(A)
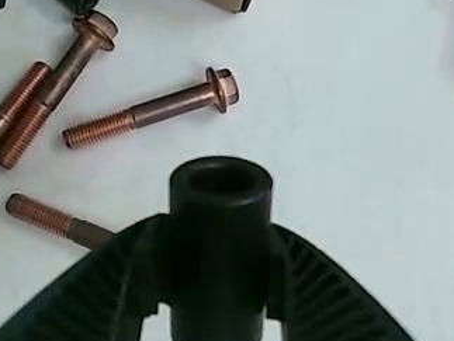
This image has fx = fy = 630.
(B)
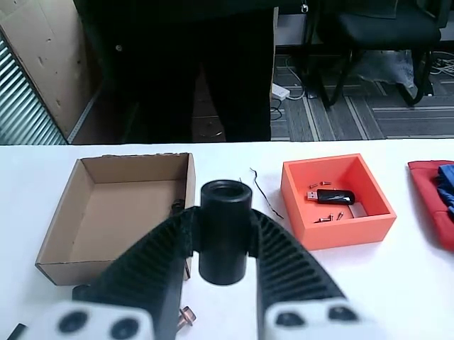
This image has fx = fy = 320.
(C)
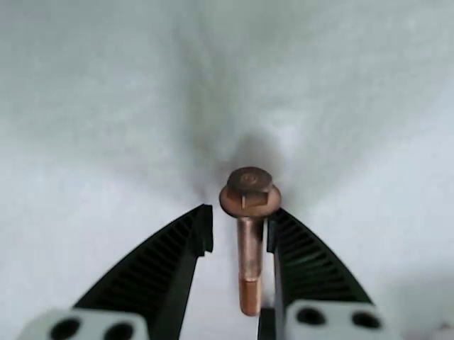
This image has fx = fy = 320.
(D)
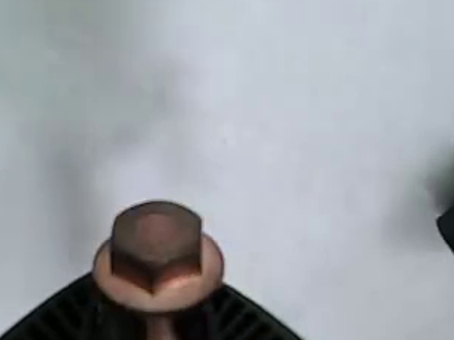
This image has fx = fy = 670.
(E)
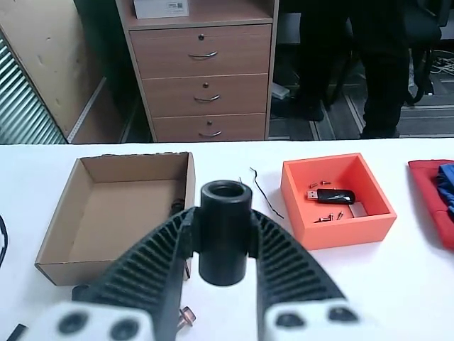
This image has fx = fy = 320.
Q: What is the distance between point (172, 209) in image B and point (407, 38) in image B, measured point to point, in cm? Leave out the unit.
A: 138.1
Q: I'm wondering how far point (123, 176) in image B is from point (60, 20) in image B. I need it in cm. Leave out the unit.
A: 102.8
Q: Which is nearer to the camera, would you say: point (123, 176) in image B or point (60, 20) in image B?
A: point (123, 176) in image B
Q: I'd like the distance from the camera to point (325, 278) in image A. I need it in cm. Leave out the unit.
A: 11.7
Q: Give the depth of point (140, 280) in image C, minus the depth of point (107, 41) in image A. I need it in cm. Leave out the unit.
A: -17.2
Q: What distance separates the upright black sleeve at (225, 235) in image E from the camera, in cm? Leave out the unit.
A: 13.4
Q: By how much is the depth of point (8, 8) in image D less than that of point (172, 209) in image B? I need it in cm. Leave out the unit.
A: 28.4
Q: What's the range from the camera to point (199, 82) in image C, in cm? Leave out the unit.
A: 10.0
